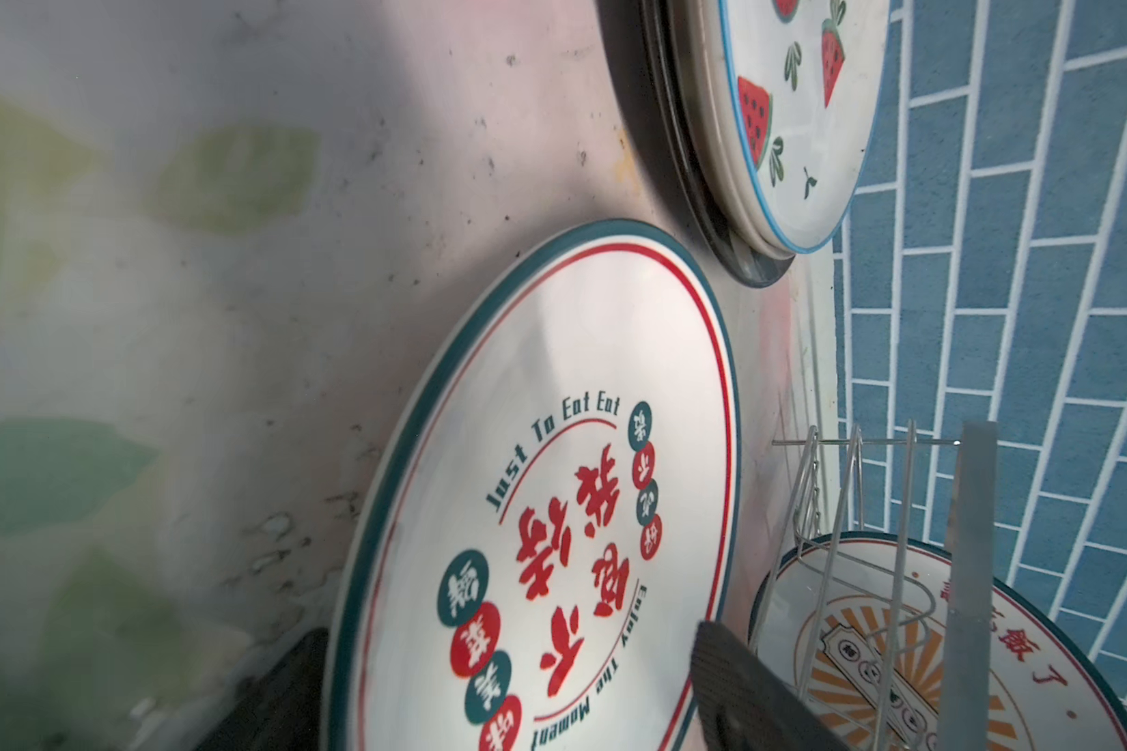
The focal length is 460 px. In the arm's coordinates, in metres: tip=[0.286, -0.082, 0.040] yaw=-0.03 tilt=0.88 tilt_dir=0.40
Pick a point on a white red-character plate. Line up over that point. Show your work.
White red-character plate: pixel (537, 578)
Going straight down, the gripper lands at: (435, 599)
Offset right in the picture: about 0.040 m
Offset up in the picture: about -0.013 m, ignoring height (the point only appears above the landing spot because of the viewpoint)
Picture right, in the arm's axes = (cos(yaw), sin(yaw)) = (cos(-0.03), sin(-0.03)) = (1.000, -0.030)
Picture up, in the arm's axes = (-sin(yaw), cos(yaw)) = (0.030, 1.000)
Move = offset right * picture right + offset up * picture up = 0.040 * (1.000, -0.030) + (-0.013) * (0.030, 1.000) = (0.040, -0.014) m
Target = tip + move = (0.286, -0.082) + (0.040, -0.014) = (0.326, -0.096) m
Distance to move = sqrt(0.040^2 + (-0.014)^2) = 0.042 m
Already lined up (within 0.02 m)? 0.042 >= 0.02, so no
